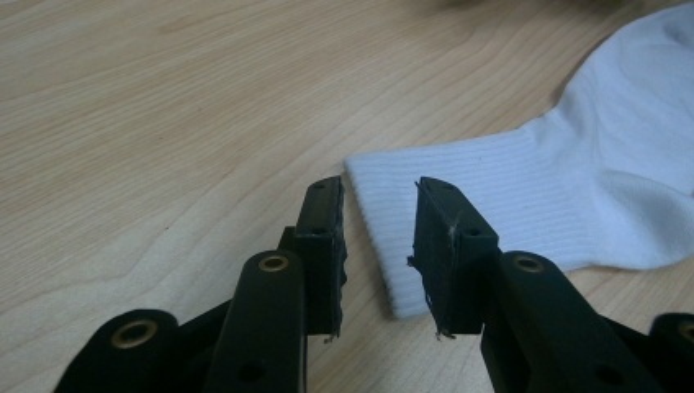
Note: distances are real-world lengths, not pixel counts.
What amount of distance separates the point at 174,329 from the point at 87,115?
14.6 cm

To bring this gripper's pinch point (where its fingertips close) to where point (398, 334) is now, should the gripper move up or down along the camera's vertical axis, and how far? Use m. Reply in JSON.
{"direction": "down", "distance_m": 0.045}

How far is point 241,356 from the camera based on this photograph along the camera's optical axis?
0.051 metres

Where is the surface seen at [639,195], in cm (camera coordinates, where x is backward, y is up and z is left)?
(-16.4, 0.1, -13.6)

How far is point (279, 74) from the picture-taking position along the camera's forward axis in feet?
0.593

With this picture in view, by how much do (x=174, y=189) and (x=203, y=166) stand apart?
15mm

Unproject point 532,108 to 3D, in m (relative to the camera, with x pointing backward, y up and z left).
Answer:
(-0.190, 0.047, -0.100)

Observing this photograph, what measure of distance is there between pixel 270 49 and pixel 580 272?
18.3cm

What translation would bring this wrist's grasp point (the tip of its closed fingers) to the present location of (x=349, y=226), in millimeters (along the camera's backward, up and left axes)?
(-37, -5, 9)

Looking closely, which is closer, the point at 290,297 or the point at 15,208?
the point at 290,297

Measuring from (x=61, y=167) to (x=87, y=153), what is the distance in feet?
0.037

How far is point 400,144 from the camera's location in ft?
0.560

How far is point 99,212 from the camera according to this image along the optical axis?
0.142m

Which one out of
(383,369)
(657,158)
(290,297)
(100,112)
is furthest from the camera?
(657,158)

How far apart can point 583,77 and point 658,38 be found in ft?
0.235

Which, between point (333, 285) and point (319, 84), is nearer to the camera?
point (333, 285)

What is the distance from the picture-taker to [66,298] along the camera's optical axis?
127mm

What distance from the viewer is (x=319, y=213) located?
83mm

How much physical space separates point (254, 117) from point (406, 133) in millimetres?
74

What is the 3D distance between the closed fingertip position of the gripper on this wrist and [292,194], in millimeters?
53

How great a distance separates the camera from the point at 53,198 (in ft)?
0.465

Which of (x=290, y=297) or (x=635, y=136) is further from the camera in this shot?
(x=635, y=136)

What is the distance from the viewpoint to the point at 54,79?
6.50 inches

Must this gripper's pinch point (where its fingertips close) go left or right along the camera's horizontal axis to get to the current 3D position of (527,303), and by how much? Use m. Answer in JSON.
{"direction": "right", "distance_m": 0.021}

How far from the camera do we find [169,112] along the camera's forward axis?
0.539ft

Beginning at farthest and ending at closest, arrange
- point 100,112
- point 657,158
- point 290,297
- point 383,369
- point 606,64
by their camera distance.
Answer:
point 606,64
point 657,158
point 100,112
point 383,369
point 290,297

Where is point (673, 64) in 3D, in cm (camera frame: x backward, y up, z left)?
(-21.3, 8.0, -19.7)
